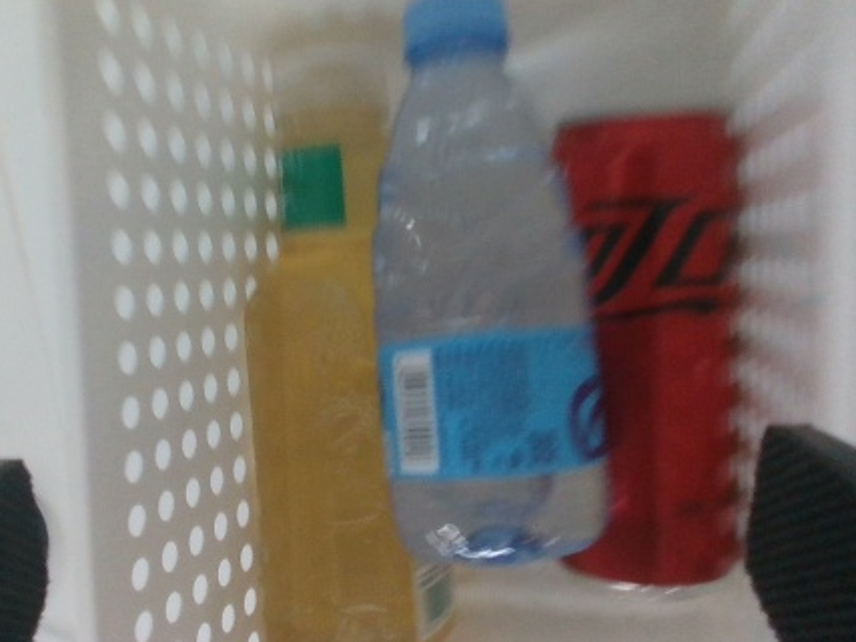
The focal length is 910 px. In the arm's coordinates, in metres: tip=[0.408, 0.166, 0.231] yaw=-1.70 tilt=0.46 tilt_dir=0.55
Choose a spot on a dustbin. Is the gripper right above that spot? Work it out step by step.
Dustbin: at (177, 330)
Spot straight below the gripper: (513, 388)
Error right in the picture ≈ -0.102 m
Error up in the picture ≈ 0.016 m
Picture right, in the arm's axes = (cos(yaw), sin(yaw)) = (cos(-1.70), sin(-1.70)) = (-0.129, -0.992)
Picture up, in the arm's axes = (-sin(yaw), cos(yaw)) = (0.992, -0.129)
Move = error right × picture right + error up × picture up = -0.102 × (-0.129, -0.992) + 0.016 × (0.992, -0.129) = (0.029, 0.099) m
Target = tip + move = (0.408, 0.166) + (0.029, 0.099) = (0.437, 0.265) m
Length of the move = √(0.029² + 0.099²) = 0.103 m
Lined up (within 0.02 m)? 0.103 ≥ 0.02, so no
